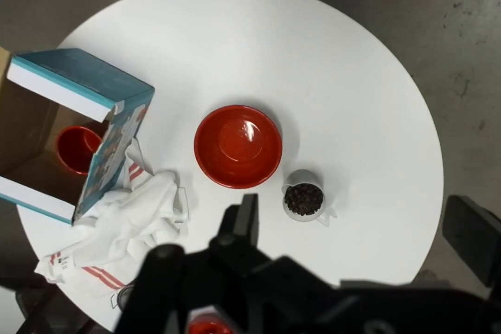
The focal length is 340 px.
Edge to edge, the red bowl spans 16.5 centimetres.
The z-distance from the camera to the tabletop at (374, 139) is 68.5 centimetres.
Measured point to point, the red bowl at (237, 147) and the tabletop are 27.5 centimetres apart.
